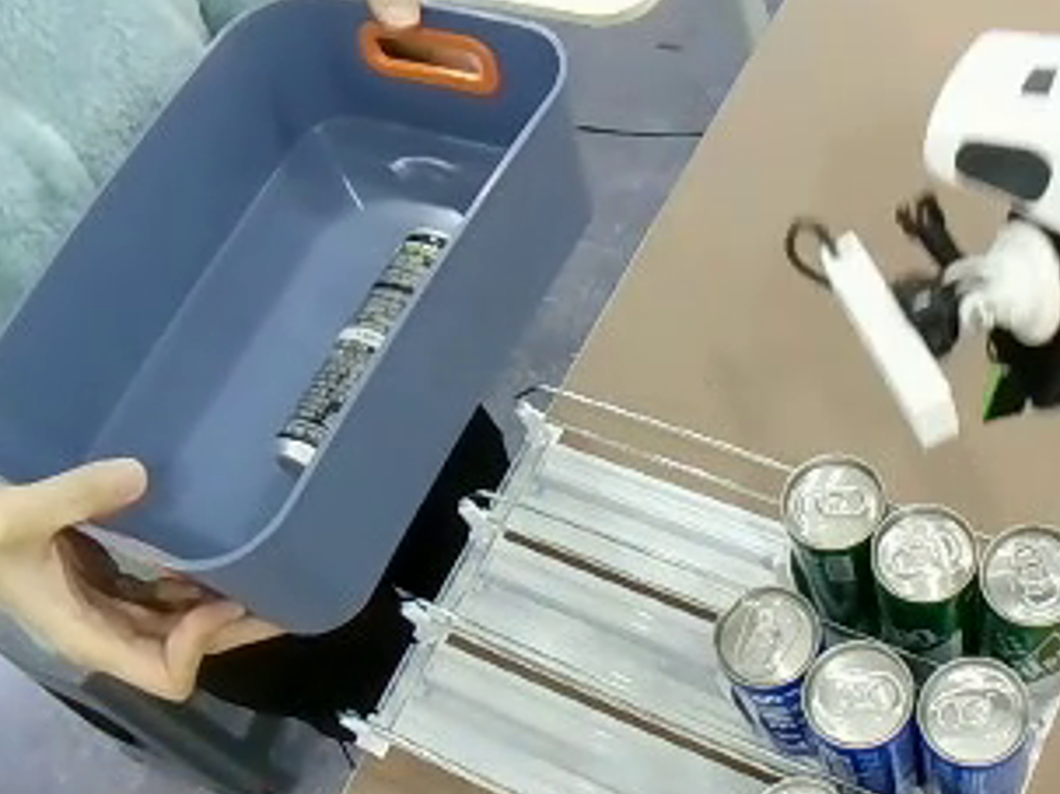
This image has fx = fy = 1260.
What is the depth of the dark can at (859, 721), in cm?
57.4
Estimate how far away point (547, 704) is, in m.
0.745
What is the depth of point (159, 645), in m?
0.511
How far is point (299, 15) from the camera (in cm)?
57.9
